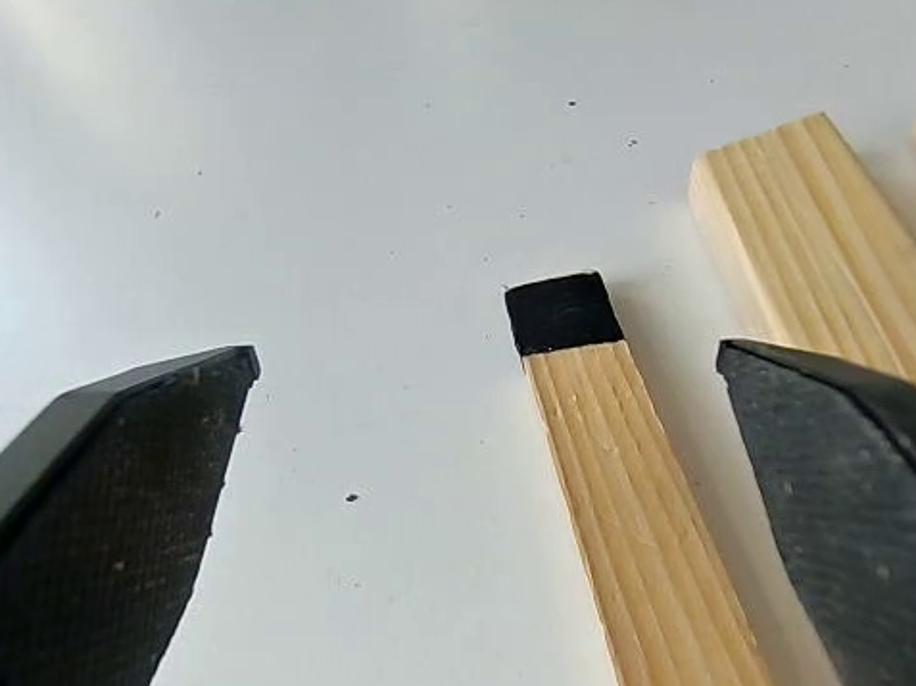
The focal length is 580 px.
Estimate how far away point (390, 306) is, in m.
0.16
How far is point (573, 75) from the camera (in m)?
0.21
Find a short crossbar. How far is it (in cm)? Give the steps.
Position in the image: (623, 535)
Edge pixels: (578, 546), (694, 498)
Size in the image = sqrt((694 - 578)^2 + (546 - 498)^2) = 126 px
Actual size ≈ 2.5 cm
Depth = focal length * actual size / size in the image = 580 * 2.5 / 126 = 11.5 cm
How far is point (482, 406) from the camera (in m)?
0.14
